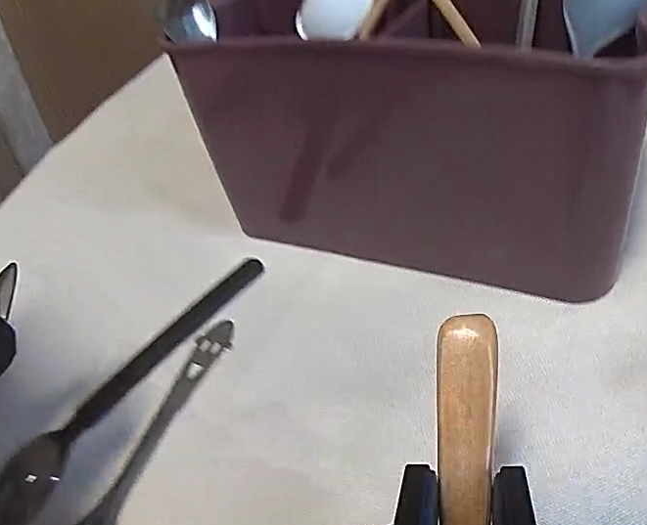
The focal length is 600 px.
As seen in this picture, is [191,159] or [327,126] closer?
[327,126]

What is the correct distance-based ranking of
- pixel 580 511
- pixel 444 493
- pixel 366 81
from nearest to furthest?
pixel 444 493
pixel 580 511
pixel 366 81

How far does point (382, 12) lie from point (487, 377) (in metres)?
0.182

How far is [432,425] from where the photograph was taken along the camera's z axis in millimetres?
194

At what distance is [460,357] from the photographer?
0.352 ft

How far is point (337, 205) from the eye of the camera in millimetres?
242

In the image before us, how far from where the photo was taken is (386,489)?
0.181 meters

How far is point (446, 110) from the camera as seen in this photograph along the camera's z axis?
18.3 centimetres

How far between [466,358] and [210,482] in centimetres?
12.8

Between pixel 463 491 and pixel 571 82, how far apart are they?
11.5 centimetres

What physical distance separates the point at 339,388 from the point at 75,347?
13.5 cm

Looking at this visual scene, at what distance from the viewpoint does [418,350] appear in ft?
0.718

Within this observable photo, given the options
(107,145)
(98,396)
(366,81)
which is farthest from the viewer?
(107,145)

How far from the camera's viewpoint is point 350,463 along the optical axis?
0.629ft

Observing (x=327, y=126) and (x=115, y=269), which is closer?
(x=327, y=126)

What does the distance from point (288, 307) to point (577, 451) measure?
0.426 ft

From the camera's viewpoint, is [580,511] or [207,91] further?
[207,91]

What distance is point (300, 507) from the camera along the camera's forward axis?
0.605 feet

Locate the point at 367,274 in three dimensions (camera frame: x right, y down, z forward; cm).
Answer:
(1.8, 0.5, 25.3)

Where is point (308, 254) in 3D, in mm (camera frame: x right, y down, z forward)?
(-7, -4, 271)

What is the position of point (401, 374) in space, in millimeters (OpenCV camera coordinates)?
(28, 40, 212)

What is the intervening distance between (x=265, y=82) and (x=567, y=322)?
14.2 centimetres

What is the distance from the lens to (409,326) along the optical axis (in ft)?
0.748
